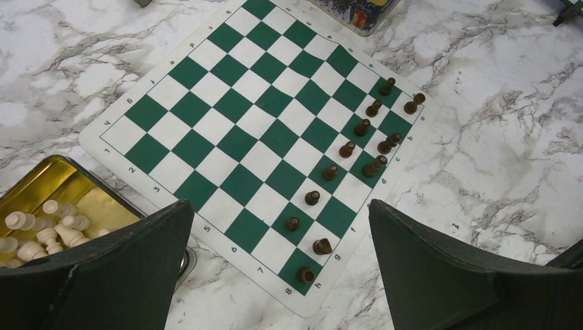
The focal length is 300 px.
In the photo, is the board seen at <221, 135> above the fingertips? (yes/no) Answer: Yes.
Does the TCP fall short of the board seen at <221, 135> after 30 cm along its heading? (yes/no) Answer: No.
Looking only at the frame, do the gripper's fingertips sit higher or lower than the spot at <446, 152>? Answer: Lower.
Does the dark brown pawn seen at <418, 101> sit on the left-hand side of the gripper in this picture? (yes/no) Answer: No.
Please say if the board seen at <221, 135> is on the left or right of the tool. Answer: Left.
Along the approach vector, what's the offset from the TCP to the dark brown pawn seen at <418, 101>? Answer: 228 mm.
